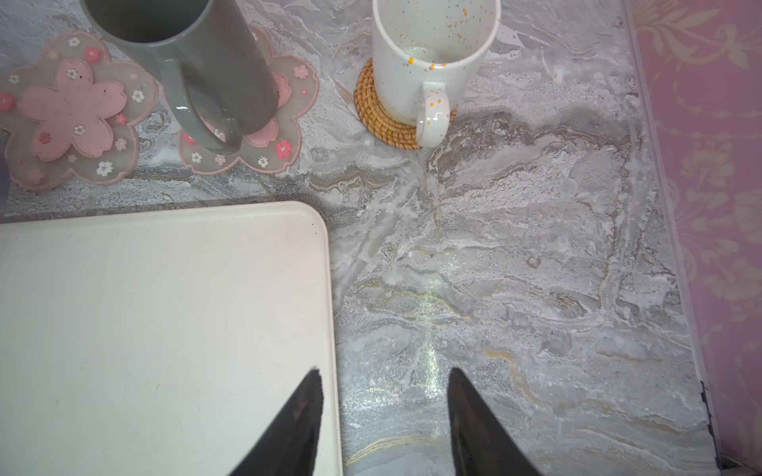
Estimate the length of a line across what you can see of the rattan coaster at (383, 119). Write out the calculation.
Physical size: about 8.5 cm
Edge pixels: (358, 77), (403, 148)
Apparent size = sqrt((403 - 358)^2 + (148 - 77)^2) = 84 px
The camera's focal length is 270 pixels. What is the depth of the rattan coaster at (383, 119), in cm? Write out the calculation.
Depth = focal length * physical size / apparent size = 270 * 8.5 / 84 = 27.3 cm
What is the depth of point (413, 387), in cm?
25.2
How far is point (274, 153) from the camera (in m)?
0.268
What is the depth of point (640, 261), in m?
0.275
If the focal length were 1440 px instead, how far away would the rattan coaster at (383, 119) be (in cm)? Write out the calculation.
Depth = focal length * physical size / apparent size = 1440 * 8.5 / 84 = 145.7 cm
